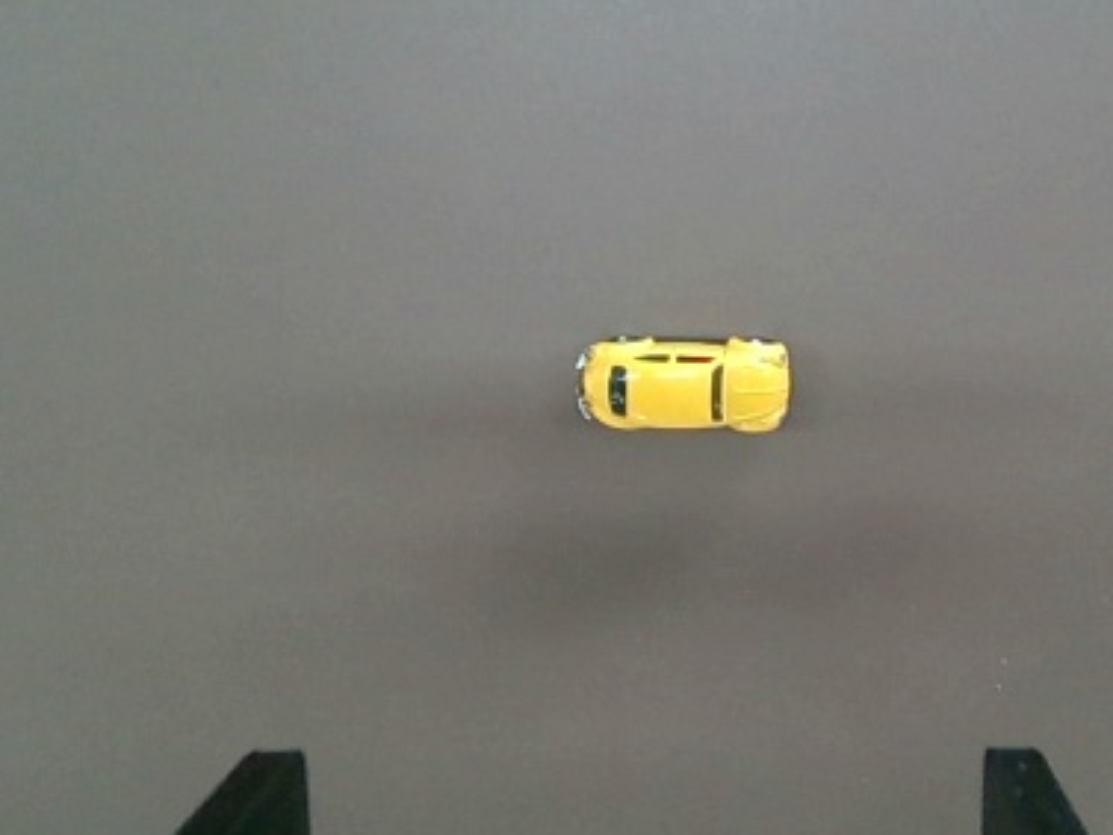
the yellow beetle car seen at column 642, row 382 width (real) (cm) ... 4.3
